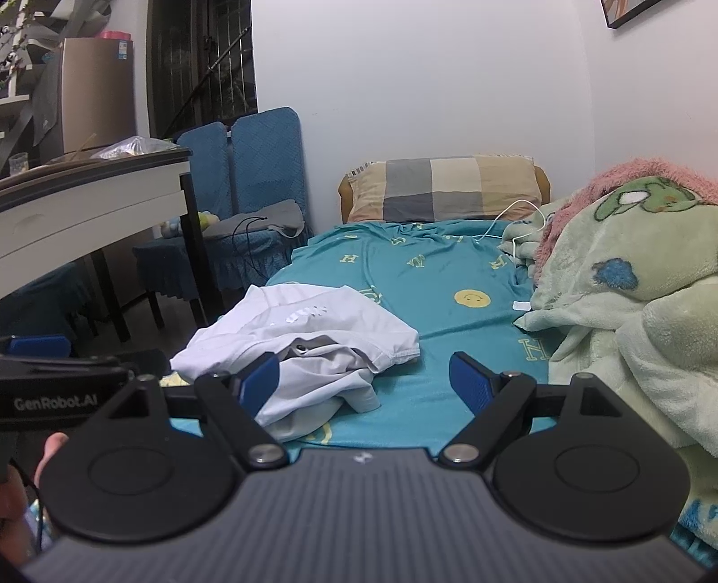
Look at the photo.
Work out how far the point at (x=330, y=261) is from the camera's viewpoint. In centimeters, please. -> It's 86.3 cm away.
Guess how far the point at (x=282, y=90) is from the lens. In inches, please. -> Roughly 54.5 in.
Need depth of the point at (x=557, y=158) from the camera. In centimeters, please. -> The point at (x=557, y=158) sits about 120.1 cm away.
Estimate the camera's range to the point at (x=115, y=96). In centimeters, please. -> The point at (x=115, y=96) sits about 140.8 cm away.
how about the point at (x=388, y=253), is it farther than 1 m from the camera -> no
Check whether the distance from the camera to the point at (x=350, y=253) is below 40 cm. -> no
